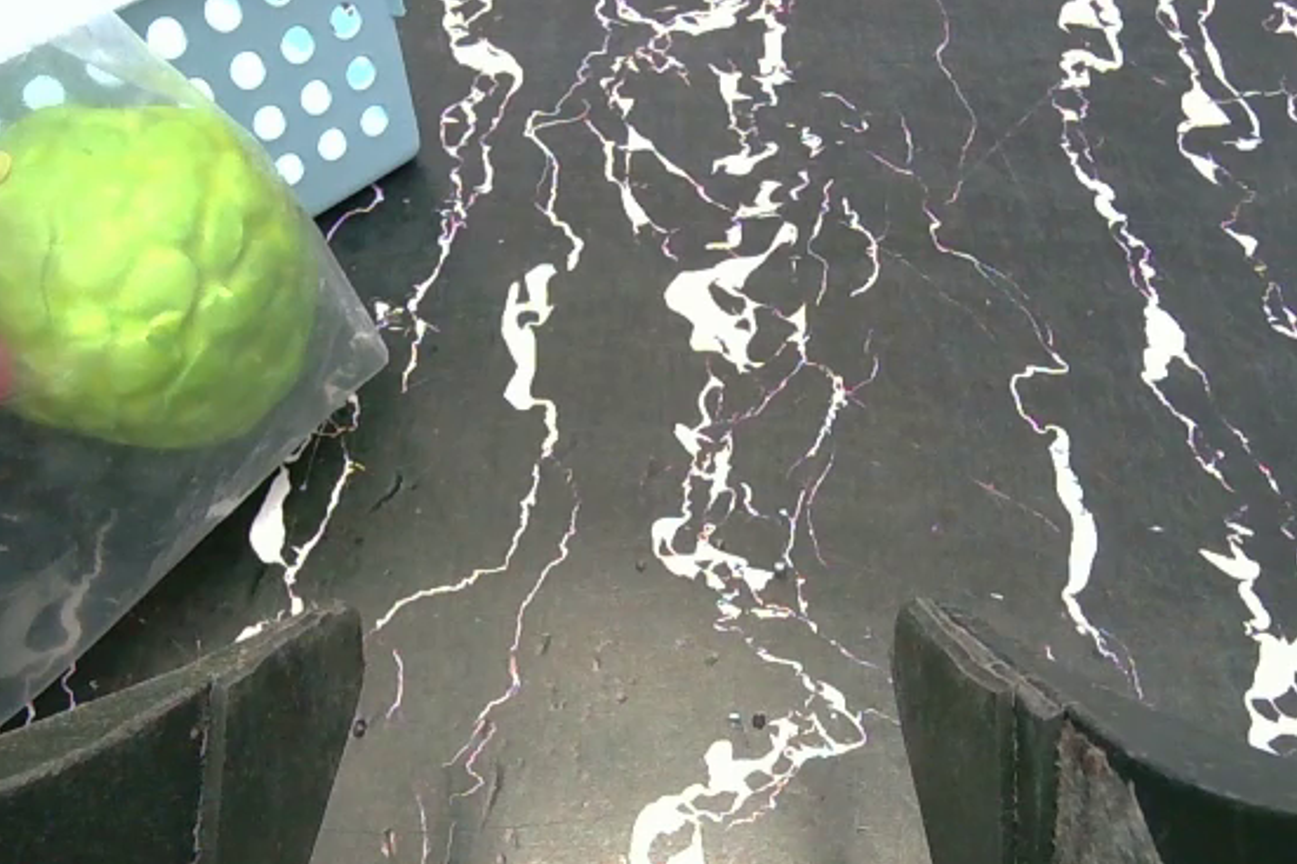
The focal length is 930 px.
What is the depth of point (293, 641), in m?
0.123
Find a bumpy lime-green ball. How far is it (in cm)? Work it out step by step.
Position in the image: (140, 262)
Edges: (130, 109), (130, 443)
Apparent span = 443 - 109 = 334 px
Physical span ≈ 6.6 cm
Depth = focal length · physical span / apparent span = 930 · 6.6 / 334 = 18.4 cm
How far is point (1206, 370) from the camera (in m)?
0.252
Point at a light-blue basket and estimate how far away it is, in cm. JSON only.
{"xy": [281, 31], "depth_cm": 23.2}
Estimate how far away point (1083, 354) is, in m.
0.255
